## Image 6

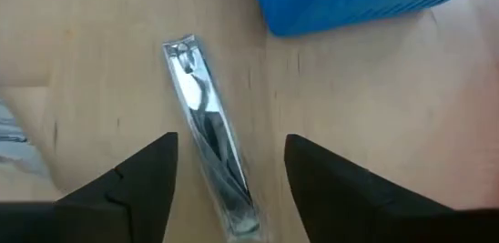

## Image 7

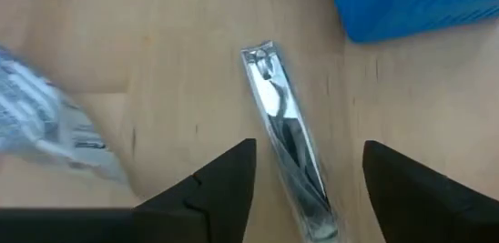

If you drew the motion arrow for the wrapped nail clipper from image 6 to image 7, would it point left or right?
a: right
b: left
a: right

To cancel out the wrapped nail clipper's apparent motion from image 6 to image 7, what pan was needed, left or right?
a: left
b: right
b: right

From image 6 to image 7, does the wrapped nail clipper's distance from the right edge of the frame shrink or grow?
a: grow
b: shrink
b: shrink

